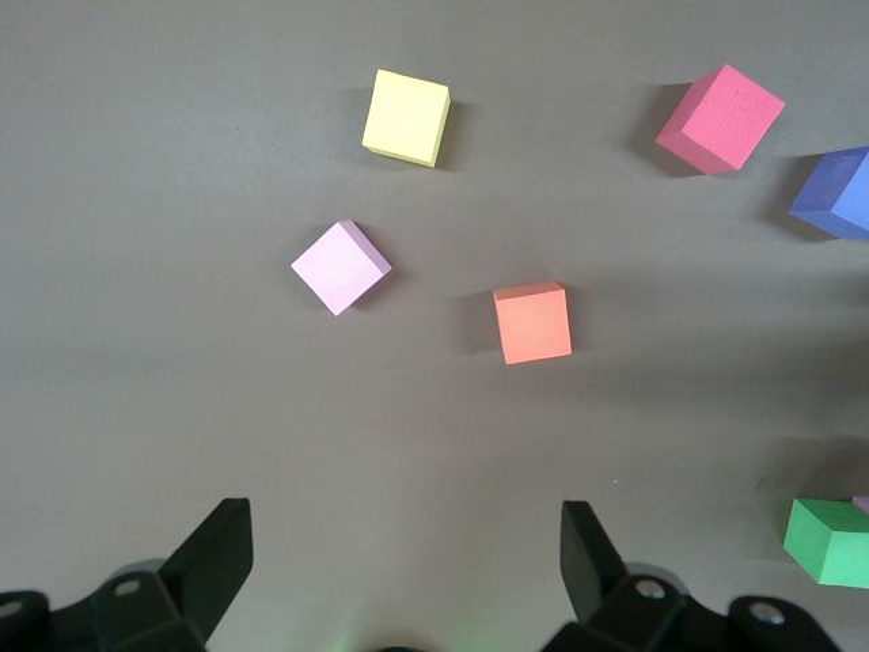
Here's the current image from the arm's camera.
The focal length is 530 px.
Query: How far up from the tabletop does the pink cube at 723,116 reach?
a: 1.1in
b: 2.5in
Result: b
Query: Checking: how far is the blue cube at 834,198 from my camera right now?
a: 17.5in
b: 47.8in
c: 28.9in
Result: a
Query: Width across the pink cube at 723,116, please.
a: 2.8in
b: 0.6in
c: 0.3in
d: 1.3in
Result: a
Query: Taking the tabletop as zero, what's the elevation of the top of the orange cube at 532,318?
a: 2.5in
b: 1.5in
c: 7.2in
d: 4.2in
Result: a
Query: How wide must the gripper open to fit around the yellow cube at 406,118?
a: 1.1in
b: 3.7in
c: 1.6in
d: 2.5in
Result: d
